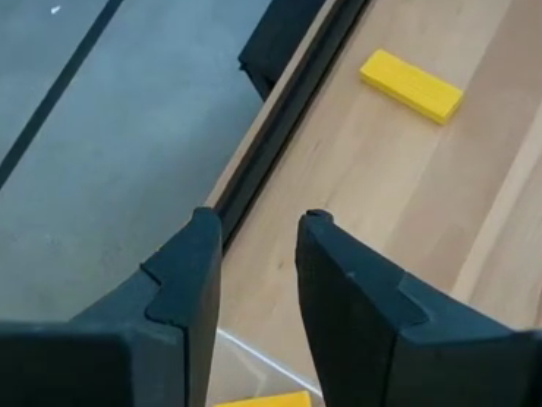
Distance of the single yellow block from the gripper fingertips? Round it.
28cm
